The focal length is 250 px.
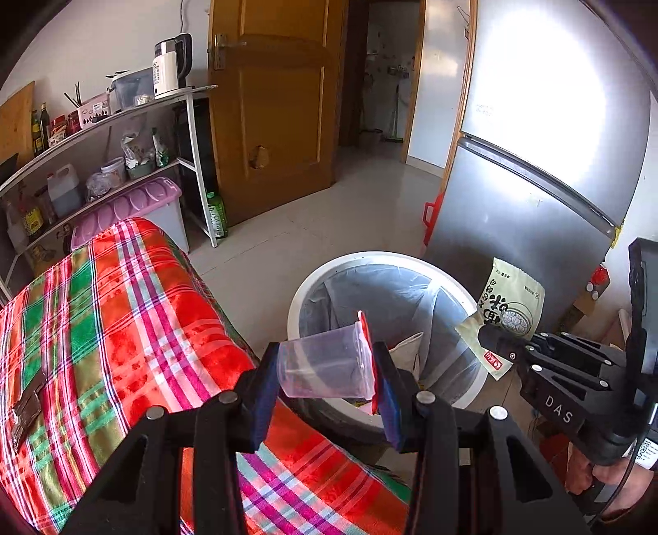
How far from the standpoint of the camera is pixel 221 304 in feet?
2.92

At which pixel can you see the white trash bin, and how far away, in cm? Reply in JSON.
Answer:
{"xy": [312, 288], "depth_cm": 31.0}

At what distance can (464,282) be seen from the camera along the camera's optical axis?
68.0cm

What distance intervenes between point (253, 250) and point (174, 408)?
3.341 feet

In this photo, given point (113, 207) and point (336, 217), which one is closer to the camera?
point (113, 207)

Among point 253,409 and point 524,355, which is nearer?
point 253,409

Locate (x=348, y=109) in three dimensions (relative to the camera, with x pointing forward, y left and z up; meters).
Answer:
(2.293, -0.254, 1.897)

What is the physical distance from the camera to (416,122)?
193.1 cm

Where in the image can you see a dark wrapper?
(24, 411)

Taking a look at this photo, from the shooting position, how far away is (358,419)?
19.5 centimetres

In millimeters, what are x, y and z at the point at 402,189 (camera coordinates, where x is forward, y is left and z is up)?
(1771, -589, 716)

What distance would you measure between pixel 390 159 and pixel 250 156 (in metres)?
1.74

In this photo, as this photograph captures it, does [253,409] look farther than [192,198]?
No

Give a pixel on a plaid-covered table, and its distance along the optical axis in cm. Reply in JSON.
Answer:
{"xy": [123, 312], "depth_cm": 20.1}

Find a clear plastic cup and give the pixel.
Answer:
(322, 366)

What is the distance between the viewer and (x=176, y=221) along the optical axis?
905 millimetres

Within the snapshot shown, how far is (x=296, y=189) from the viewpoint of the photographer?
1412 mm

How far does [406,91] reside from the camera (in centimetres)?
265.7

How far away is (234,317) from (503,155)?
95.2 cm

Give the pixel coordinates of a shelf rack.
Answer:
(123, 135)

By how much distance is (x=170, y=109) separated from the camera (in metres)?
0.86

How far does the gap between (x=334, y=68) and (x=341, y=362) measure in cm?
156.0

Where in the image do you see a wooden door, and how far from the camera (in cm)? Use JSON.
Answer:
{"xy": [279, 107], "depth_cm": 101.9}
